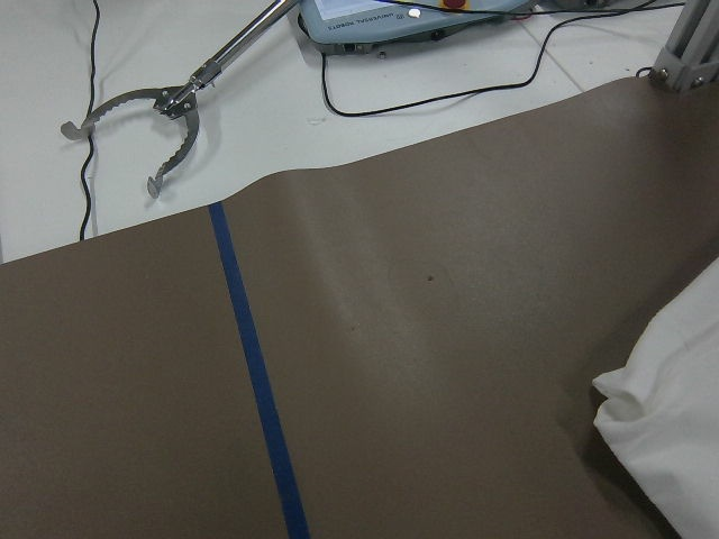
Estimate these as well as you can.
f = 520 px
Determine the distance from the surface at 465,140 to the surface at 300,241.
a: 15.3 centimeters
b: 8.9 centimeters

a: 15.3 centimeters

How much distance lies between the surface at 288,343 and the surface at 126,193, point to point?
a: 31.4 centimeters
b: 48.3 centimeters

a: 31.4 centimeters

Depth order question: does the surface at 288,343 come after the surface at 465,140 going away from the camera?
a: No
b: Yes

a: No

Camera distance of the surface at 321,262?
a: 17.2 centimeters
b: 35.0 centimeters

b: 35.0 centimeters

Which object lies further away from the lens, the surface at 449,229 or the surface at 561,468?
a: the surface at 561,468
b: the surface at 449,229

b: the surface at 449,229

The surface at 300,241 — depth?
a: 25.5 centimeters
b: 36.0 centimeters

b: 36.0 centimeters

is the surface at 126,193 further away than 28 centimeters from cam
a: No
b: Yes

b: Yes

